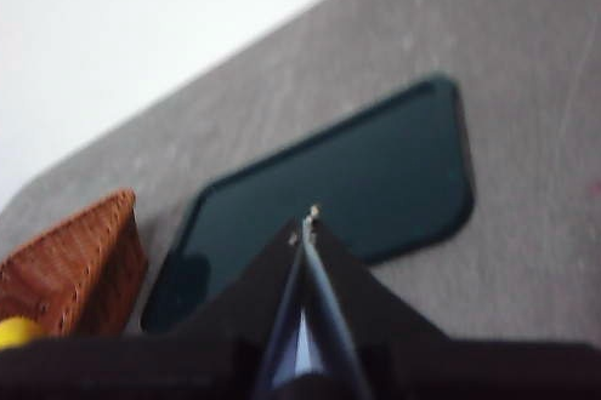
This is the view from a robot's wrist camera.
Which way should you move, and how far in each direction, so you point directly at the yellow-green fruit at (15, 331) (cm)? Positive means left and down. [19.6, 19.3]
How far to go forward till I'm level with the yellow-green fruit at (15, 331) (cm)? 19.4
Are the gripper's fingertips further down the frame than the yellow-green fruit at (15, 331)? no
